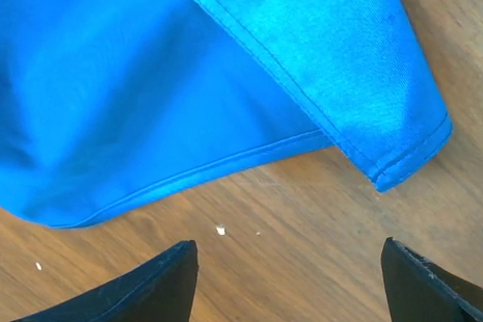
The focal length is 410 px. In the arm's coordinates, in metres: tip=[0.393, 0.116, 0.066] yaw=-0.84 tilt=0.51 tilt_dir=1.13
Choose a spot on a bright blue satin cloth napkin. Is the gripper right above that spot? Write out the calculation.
Bright blue satin cloth napkin: pixel (128, 74)
Going straight down, the gripper lands at: (312, 194)
Gap right in the picture ≈ -0.075 m
Gap up in the picture ≈ 0.057 m
Picture right, in the arm's axes = (cos(yaw), sin(yaw)) = (cos(-0.84), sin(-0.84)) = (0.667, -0.745)
Picture up, in the arm's axes = (-sin(yaw), cos(yaw)) = (0.745, 0.667)
Move = gap right × picture right + gap up × picture up = -0.075 × (0.667, -0.745) + 0.057 × (0.745, 0.667) = (-0.008, 0.094) m
Target = tip + move = (0.393, 0.116) + (-0.008, 0.094) = (0.385, 0.210) m
Distance to move = √((-0.008)² + 0.094²) = 0.094 m
Lined up (within 0.02 m)? 0.094 ≥ 0.02, so no
